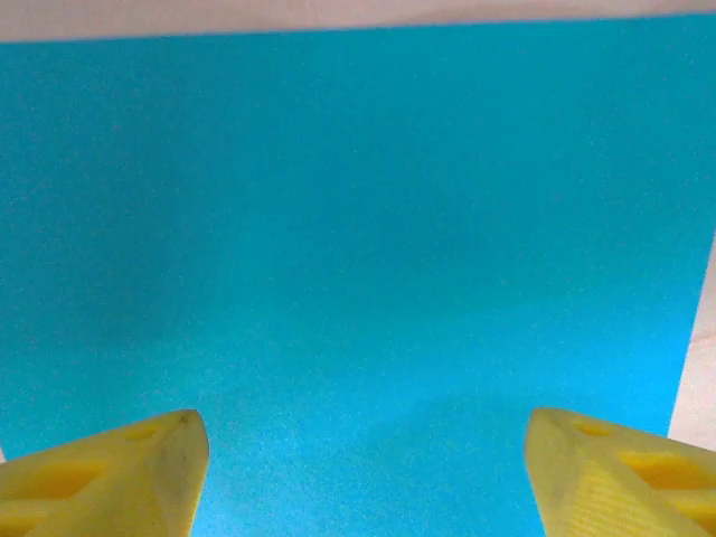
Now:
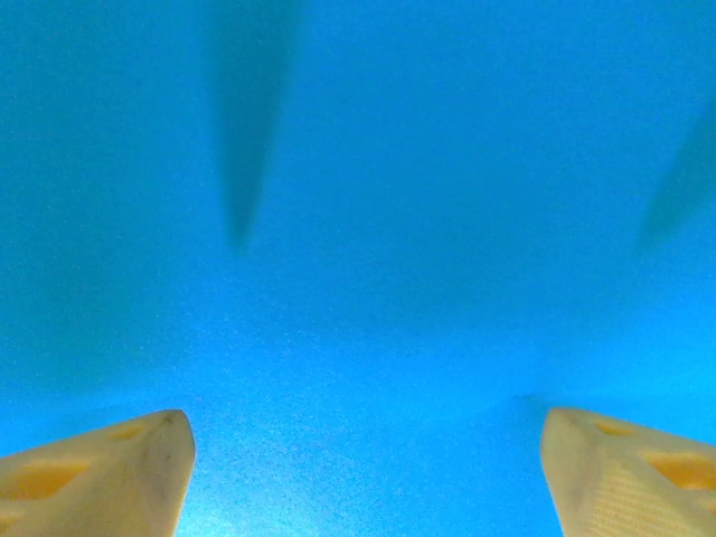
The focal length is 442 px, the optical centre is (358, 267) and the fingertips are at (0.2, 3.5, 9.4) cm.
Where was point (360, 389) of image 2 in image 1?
[363, 387]
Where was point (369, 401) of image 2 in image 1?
[370, 397]
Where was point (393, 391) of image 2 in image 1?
[390, 388]
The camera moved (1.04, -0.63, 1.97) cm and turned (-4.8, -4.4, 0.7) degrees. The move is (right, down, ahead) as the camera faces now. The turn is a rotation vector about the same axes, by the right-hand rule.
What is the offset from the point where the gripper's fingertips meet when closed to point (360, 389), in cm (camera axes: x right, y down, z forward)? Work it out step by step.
In image 1: (363, 387)
Lens distortion: small
Corrected for the turn = (363, 387) rotated by (4.8, 4.4, -0.7) degrees = (398, 348)
Disparity in y = 348 - 389 = -41 px
Pixels from centre = 348 - 267 = 81 px
Depth = (focal length * move down - pixels from centre * move ahead) / disparity = (442 * (-0.63) - 81 * 1.97) / (-41) = (-278.46 - 159.57) / (-41) = -438.03 / (-41) = 10.7 cm
Right of the camera = (x - centre x) * depth / focal length = (360 - 358) * 10.7 / 442 = 0.0 cm
Down from the camera = (y - centre y) * depth / focal length = (389 - 267) * 10.7 / 442 = 3.0 cm
From the fingertips = (right, down, depth) - fingertips = (0.0, 3.0, 10.7) - (0.2, 3.5, 9.4) = (-0.2, -0.5, 1.3) cm
Between the fingers? maybe
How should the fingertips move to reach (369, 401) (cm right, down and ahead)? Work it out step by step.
In image 1: (370, 397)
Lens distortion: small
Corrected for the turn = (370, 397) rotated by (4.8, 4.4, -0.7) degrees = (405, 358)
Disparity in y = 358 - 401 = -43 px
Pixels from centre = 358 - 267 = 91 px
Depth = (focal length * move down - pixels from centre * move ahead) / disparity = (442 * (-0.63) - 91 * 1.97) / (-43) = (-278.46 - 179.27) / (-43) = -457.73 / (-43) = 10.6 cm
Right of the camera = (x - centre x) * depth / focal length = (369 - 358) * 10.6 / 442 = 0.3 cm
Down from the camera = (y - centre y) * depth / focal length = (401 - 267) * 10.6 / 442 = 3.2 cm
From the fingertips = (right, down, depth) - fingertips = (0.3, 3.2, 10.6) - (0.2, 3.5, 9.4) = (0.1, -0.3, 1.2) cm
Between the fingers? maybe
